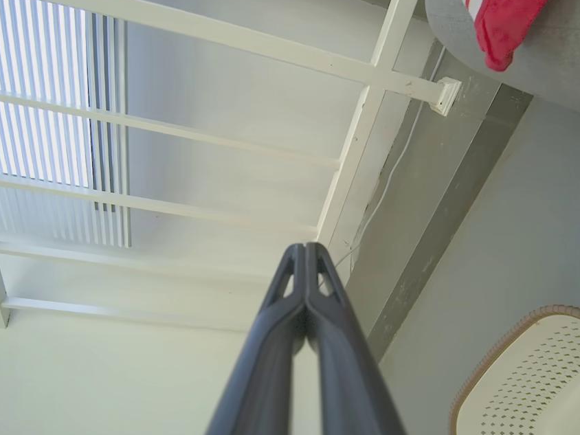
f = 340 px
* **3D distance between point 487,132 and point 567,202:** 218 millimetres
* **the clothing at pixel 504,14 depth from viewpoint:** 220 millimetres
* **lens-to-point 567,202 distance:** 468 millimetres
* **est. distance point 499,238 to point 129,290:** 989 millimetres
